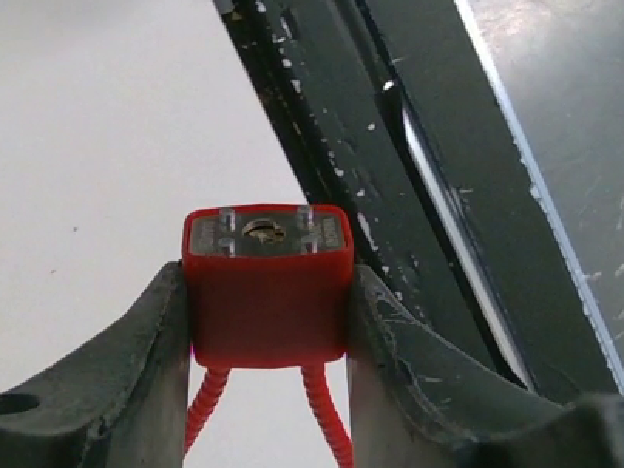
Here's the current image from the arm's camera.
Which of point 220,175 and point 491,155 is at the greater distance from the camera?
point 491,155

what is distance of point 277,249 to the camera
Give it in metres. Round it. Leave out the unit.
0.13

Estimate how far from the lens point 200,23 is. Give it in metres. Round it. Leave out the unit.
0.34

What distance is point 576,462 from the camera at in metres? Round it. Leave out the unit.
0.04

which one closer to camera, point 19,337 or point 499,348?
point 19,337

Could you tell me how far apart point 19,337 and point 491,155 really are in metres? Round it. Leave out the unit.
0.29

